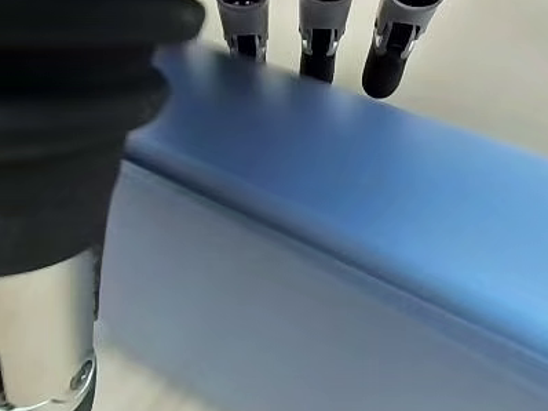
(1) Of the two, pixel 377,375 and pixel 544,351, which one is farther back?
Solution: Pixel 377,375
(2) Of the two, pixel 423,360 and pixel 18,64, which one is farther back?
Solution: Pixel 423,360
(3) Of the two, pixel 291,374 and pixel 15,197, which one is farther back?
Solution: Pixel 291,374
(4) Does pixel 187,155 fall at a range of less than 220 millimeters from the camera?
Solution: Yes
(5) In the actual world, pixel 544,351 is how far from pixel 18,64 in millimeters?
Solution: Roughly 118 millimeters
